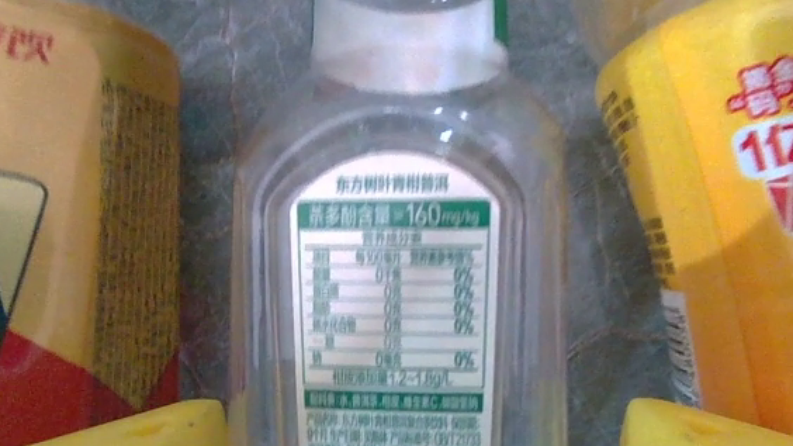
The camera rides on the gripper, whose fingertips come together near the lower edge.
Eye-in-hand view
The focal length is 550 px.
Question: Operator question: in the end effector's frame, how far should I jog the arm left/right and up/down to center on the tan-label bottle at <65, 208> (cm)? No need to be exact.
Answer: left: 6 cm and up: 3 cm

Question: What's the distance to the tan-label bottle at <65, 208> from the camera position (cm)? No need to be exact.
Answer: 10 cm

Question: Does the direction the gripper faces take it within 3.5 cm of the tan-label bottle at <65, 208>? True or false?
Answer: false

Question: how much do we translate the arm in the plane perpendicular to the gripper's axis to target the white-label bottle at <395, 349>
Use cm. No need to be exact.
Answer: left: 0 cm and up: 2 cm

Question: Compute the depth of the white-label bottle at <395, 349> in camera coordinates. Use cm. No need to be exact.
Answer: 8 cm

